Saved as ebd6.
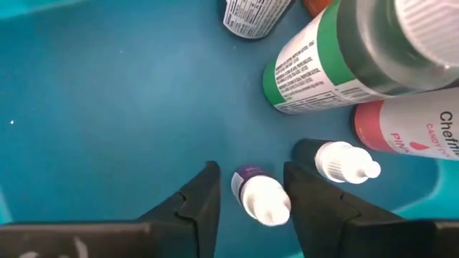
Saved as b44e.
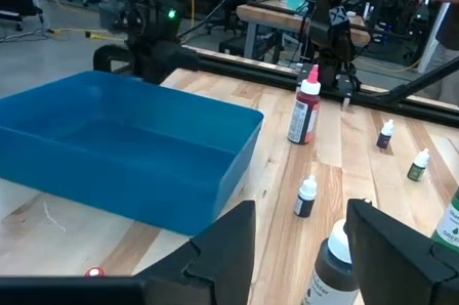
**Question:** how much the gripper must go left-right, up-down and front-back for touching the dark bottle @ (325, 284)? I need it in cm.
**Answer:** right: 2.4, down: 9.8, forward: 8.1

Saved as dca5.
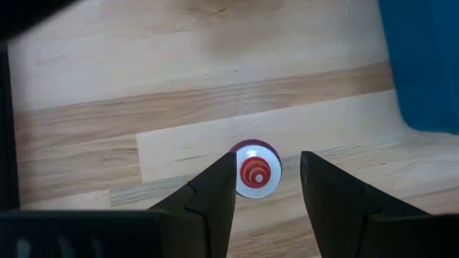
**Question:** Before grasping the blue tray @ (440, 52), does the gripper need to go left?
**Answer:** Nope.

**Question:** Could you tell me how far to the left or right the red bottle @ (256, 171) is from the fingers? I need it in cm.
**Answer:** left: 0.6

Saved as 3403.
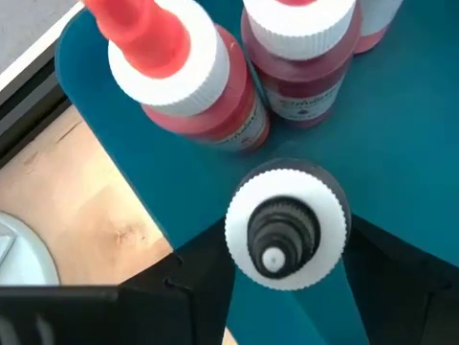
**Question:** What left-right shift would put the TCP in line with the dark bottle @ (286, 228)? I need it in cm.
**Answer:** left: 0.6

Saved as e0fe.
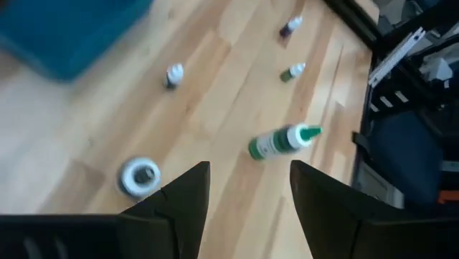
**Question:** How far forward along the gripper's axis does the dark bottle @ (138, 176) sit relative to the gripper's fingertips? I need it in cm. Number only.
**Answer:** 12.9

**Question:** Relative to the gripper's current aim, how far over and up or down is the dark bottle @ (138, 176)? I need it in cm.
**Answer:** left: 11.4, down: 8.0

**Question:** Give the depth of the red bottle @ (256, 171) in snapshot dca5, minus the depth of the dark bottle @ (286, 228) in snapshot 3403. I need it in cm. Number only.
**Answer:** 6.8

